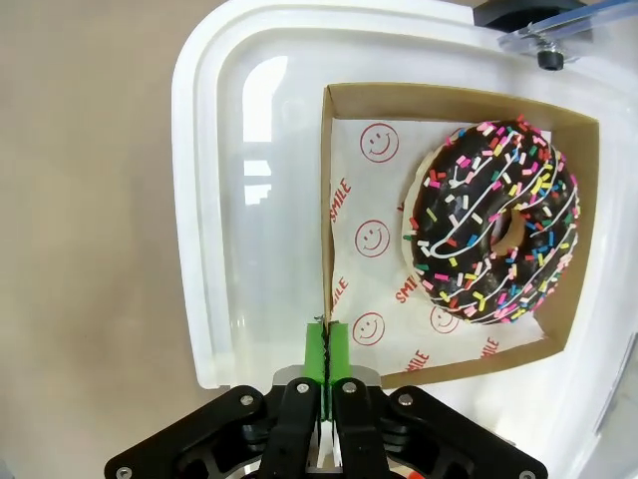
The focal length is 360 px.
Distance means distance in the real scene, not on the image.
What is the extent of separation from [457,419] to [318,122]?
0.417 ft

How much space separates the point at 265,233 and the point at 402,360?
3.81 inches

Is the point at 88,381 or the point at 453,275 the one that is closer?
the point at 453,275

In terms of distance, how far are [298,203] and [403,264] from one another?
0.195ft

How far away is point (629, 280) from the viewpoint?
0.629 ft

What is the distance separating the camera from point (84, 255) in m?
0.17

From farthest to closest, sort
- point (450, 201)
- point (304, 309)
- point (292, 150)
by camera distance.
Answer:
point (304, 309) > point (292, 150) > point (450, 201)

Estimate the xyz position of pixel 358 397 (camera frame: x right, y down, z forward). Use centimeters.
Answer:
(1.1, 4.2, 9.5)

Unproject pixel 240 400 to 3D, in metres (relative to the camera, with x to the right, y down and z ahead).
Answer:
(-0.023, 0.044, 0.096)

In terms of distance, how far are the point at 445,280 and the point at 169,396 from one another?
6.65 inches

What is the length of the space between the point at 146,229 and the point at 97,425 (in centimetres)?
15.2

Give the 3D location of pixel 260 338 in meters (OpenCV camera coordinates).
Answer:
(-0.030, 0.046, 0.177)

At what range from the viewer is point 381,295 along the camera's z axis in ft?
0.58

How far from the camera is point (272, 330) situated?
17.8cm

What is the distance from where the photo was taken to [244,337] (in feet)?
0.57

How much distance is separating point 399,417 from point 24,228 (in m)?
0.21

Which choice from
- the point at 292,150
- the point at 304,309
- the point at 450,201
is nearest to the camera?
the point at 450,201

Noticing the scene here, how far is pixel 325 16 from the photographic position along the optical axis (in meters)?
0.12

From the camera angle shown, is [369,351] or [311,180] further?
[369,351]

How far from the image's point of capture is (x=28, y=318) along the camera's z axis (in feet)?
0.57

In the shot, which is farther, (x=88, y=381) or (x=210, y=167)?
(x=88, y=381)

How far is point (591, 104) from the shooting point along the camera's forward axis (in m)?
0.16

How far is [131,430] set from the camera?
19.8 centimetres
